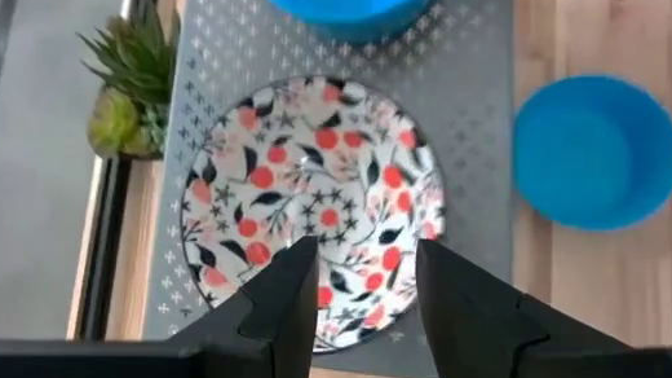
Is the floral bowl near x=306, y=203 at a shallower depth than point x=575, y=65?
yes
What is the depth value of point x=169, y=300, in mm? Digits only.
261
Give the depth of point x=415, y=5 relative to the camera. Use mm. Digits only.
223
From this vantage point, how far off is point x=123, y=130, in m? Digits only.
0.355
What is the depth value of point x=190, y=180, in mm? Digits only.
198
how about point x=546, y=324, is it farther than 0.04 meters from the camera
yes
